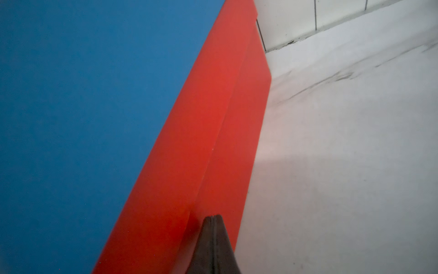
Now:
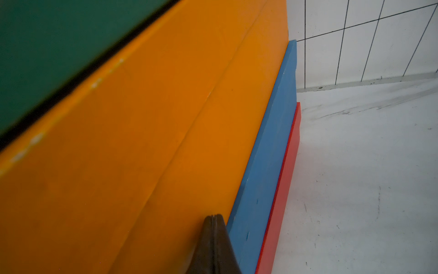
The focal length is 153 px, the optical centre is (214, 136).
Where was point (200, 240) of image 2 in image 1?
on the gripper
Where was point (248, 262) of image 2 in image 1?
out of view
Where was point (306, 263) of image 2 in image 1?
out of view
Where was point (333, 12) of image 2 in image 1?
out of view
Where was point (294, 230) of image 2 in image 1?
out of view
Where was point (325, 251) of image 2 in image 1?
out of view
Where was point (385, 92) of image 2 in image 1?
out of view
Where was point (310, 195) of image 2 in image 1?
out of view
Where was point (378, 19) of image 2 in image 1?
out of view
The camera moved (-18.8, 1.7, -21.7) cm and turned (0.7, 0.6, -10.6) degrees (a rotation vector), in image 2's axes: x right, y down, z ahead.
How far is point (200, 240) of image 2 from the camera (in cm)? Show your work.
In image 1: it moves with the camera, so can't triangulate
Depth: about 7.3 cm
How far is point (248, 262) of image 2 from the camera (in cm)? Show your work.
In image 1: out of view, so can't triangulate
Depth: about 15.0 cm
